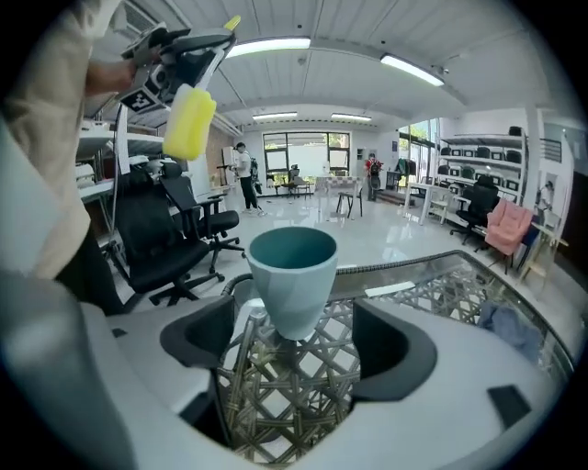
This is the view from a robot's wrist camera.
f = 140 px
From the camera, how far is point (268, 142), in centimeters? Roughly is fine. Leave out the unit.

463

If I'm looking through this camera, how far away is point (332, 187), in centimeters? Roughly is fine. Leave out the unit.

224

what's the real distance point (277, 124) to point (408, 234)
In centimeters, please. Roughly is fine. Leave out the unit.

525

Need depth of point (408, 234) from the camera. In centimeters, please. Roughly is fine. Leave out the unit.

184

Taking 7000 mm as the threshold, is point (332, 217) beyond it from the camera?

No

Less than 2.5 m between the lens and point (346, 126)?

No

